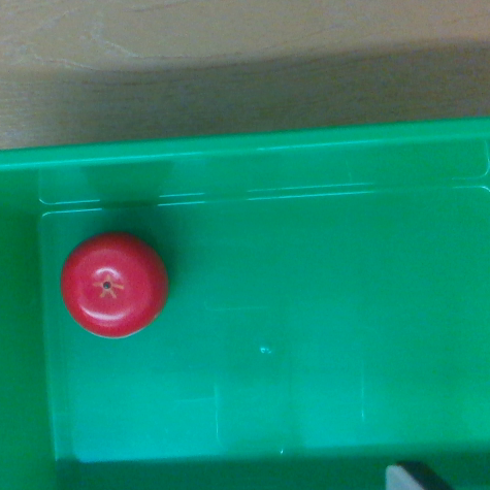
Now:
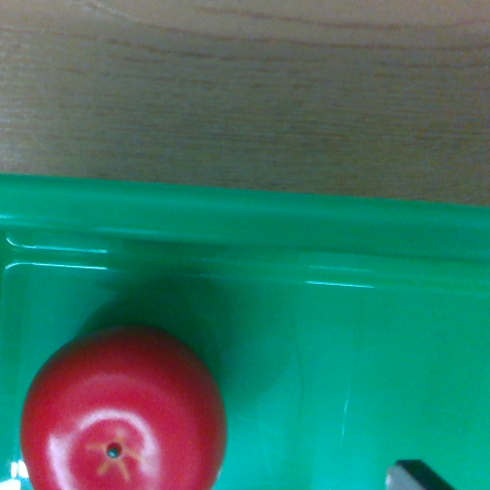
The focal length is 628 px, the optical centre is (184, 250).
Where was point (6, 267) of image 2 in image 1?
[42, 216]
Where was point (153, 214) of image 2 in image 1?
[100, 154]
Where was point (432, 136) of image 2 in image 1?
[269, 111]
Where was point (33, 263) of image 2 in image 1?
[57, 212]
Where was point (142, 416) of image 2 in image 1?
[119, 267]
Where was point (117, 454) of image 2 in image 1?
[108, 286]
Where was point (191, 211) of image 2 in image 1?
[116, 151]
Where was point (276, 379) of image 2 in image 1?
[201, 259]
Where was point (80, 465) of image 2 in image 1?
[91, 293]
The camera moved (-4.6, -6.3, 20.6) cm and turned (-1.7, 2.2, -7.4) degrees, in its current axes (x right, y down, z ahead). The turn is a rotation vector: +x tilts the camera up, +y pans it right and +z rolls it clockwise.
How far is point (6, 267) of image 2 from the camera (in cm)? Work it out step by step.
In image 1: (42, 216)
Lens distortion: small
Corrected for the turn = (42, 216) rotated by (1.7, -2.2, 7.4) degrees = (23, 177)
Disparity in y = 177 - 267 = -90 px
Pixels from centre = 177 - 250 = -73 px
Depth = (focal length × move down - pixels from centre × move ahead) / disparity = (628 × (-6.3) - (-73) × 20.6) / (-90) = (-3956.4 - (-1503.8)) / (-90) = -2452.6 / (-90) = 27.3 cm
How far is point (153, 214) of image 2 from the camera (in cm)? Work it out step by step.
In image 1: (100, 154)
Lens distortion: small
Corrected for the turn = (100, 154) rotated by (1.7, -2.2, 7.4) degrees = (89, 123)
Disparity in y = 123 - 214 = -91 px
Pixels from centre = 123 - 250 = -127 px
Depth = (focal length × move down - pixels from centre × move ahead) / disparity = (628 × (-6.3) - (-127) × 20.6) / (-91) = (-3956.4 - (-2616.2)) / (-91) = -1340.2 / (-91) = 14.7 cm
